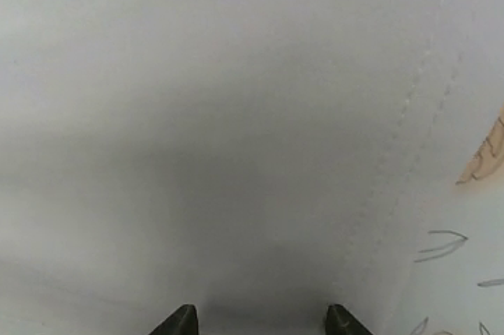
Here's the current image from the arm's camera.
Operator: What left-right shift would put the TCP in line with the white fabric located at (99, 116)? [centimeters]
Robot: 3.9 centimeters to the left to line up with the white fabric located at (99, 116).
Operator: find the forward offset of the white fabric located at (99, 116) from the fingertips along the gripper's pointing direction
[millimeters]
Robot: 27 millimeters from the fingertips.
